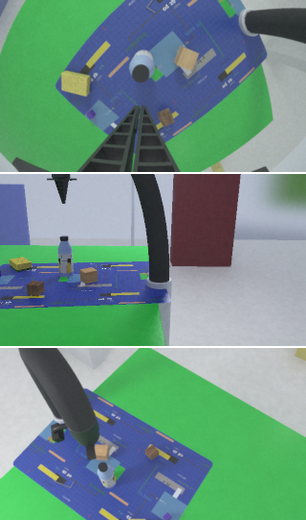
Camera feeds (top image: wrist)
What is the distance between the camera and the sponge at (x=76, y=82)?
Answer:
Somewhere near 35.3 centimeters.
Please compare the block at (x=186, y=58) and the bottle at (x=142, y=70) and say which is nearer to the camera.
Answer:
I'd say the bottle.
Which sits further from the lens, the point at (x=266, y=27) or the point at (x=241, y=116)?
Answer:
The point at (x=241, y=116).
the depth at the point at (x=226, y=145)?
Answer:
It's roughly 51.6 centimeters from the lens.
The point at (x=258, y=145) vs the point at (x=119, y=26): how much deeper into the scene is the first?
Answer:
It's 147.1 centimeters farther away.
